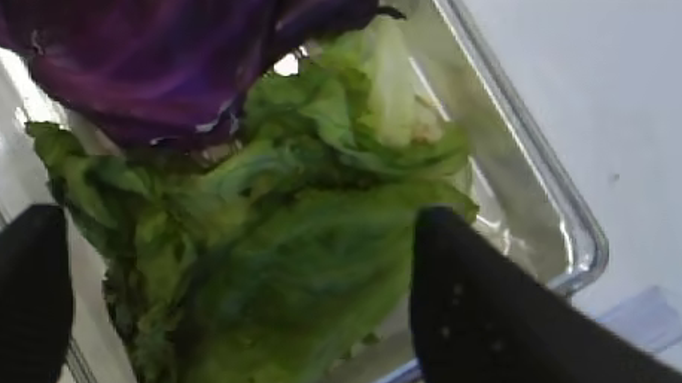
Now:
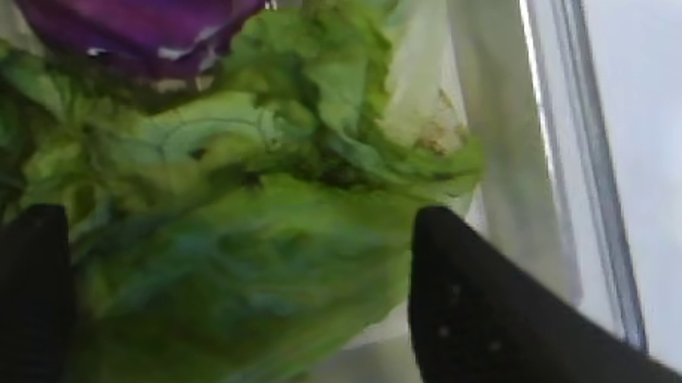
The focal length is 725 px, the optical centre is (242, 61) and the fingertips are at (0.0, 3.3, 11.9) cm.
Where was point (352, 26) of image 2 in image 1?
[324, 70]
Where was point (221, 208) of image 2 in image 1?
[272, 224]
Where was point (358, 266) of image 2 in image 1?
[386, 241]
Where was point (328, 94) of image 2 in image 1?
[323, 123]
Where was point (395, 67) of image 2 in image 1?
[377, 90]
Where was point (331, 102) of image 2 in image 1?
[326, 128]
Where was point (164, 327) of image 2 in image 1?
[259, 324]
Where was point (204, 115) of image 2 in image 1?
[241, 163]
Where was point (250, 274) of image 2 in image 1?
[308, 268]
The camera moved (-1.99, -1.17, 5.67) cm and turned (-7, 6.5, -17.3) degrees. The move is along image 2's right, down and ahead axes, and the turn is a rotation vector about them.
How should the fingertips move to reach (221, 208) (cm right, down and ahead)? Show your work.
Same point in image 1: (272, 224)
Lens distortion: small
With the camera's turn undone = (272, 224) rotated by (7, -6.5, 17.3) degrees = (155, 124)
Disparity in y = 124 - 208 = -84 px
Pixels from centre = 124 - 61 = 63 px
Depth = (focal length · move down - pixels from centre · move ahead) / disparity = (725 · (-1.17) - 63 · 5.67) / (-84) = (-848.25 - 357.21) / (-84) = -1205.46 / (-84) = 14.4 cm
Right of the camera = (x - centre x) · depth / focal length = (221 - 242) · 14.4 / 725 = -0.4 cm
Down from the camera = (y - centre y) · depth / focal length = (208 - 61) · 14.4 / 725 = 2.9 cm
Offset = (right, down, depth) - fingertips = (-0.4, 2.9, 14.4) - (0.0, 3.3, 11.9) = (-0.4, -0.4, 2.5) cm
Between the fingers? no
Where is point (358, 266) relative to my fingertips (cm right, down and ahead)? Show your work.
Same point in image 1: (386, 241)
Lens distortion: small
With the camera's turn undone = (386, 241) rotated by (7, -6.5, 17.3) degrees = (256, 170)
Disparity in x = 256 - 358 = -102 px
Pixels from centre = 256 - 242 = 14 px
Depth = (focal length · move right - pixels from centre · move ahead) / disparity = (725 · (-1.99) - 14 · 5.67) / (-102) = (-1442.75 - 79.38) / (-102) = -1522.13 / (-102) = 14.9 cm
Right of the camera = (x - centre x) · depth / focal length = (358 - 242) · 14.9 / 725 = 2.4 cm
Down from the camera = (y - centre y) · depth / focal length = (266 - 61) · 14.9 / 725 = 4.2 cm
Offset = (right, down, depth) - fingertips = (2.4, 4.2, 14.9) - (0.0, 3.3, 11.9) = (2.4, 0.9, 3.0) cm
Between the fingers? no
